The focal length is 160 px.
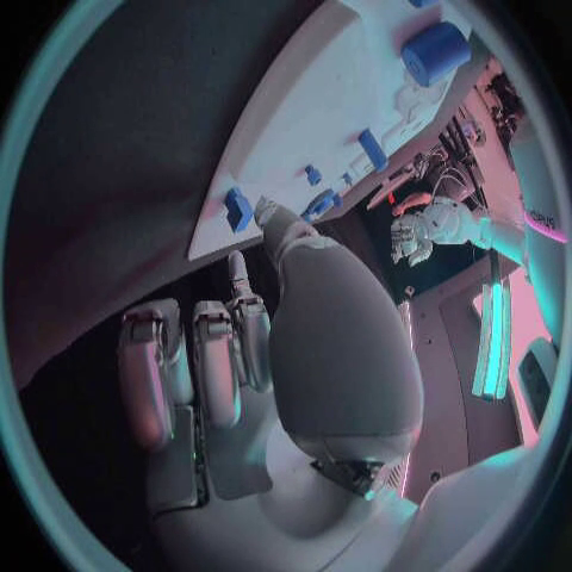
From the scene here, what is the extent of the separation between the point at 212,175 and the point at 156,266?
0.11 metres

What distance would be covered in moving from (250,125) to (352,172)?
0.857 feet

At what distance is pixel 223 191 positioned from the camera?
119 mm

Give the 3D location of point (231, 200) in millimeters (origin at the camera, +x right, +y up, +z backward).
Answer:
(-42, 57, -123)

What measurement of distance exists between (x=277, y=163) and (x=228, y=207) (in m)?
0.05

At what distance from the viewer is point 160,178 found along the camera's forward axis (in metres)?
0.08

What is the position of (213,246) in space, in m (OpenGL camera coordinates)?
(-0.087, 0.041, -0.193)

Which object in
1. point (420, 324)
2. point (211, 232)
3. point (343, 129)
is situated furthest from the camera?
point (420, 324)

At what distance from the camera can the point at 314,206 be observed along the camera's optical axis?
28.4 centimetres

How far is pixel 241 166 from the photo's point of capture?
9.2 centimetres

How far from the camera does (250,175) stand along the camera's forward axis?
4.04 inches

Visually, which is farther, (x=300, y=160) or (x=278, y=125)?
(x=300, y=160)

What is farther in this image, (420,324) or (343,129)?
(420,324)

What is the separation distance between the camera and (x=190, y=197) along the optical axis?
0.11 metres

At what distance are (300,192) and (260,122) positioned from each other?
150 millimetres

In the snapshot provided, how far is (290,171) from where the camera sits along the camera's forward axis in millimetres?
128

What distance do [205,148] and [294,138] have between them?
0.06 m

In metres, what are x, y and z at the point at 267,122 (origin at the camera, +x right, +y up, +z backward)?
(-0.008, 0.073, -0.072)

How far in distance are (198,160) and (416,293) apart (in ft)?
10.17

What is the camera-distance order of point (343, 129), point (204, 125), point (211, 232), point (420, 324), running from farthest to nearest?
point (420, 324) > point (211, 232) > point (343, 129) > point (204, 125)

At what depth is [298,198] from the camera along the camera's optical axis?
23.1 centimetres

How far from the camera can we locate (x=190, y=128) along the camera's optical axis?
0.213ft

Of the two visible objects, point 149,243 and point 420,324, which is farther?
point 420,324
